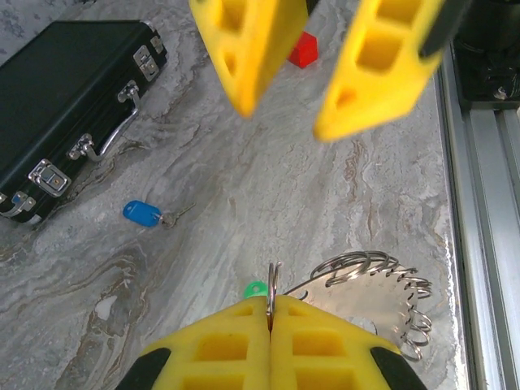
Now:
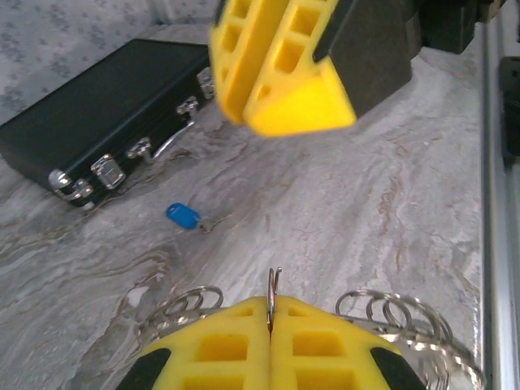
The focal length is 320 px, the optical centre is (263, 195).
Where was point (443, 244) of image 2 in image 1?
[412, 202]
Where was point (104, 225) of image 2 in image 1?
[57, 237]
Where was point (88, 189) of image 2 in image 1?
[30, 202]
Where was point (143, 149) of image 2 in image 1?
[85, 147]
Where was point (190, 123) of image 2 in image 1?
[135, 111]
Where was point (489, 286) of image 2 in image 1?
[460, 237]
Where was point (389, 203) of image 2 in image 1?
[354, 168]
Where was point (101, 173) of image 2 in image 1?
[41, 181]
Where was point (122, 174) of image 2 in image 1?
[66, 178]
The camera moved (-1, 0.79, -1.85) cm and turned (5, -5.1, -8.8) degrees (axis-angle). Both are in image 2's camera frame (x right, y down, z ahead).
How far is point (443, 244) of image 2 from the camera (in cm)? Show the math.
Match in image 1: (412, 202)
Lens distortion: small
Corrected for the turn = (412, 202) rotated by (-5, 5.1, 8.8) degrees = (444, 257)
Parallax in y = 257 - 244 = 13 px
Pixels from centre = 257 - 195 = 62 px
Depth = (focal length * move down - pixels from centre * move ahead) / parallax = (320 * 0.79 - 62 * (-1.85)) / 13 = (252.8 - (-114.7)) / 13 = 367.5 / 13 = 28.3 cm
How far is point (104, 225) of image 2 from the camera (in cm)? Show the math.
Match in image 1: (57, 237)
Lens distortion: small
Corrected for the turn = (57, 237) rotated by (-5, 5.1, 8.8) degrees = (87, 234)
Parallax in x = 87 - 104 = -17 px
Pixels from centre = 87 - 263 = -176 px
Depth = (focal length * move right - pixels from centre * move ahead) / parallax = (320 * (-1) - (-176) * (-1.85)) / (-17) = (-320 - 325.6) / (-17) = -645.6 / (-17) = 38.0 cm
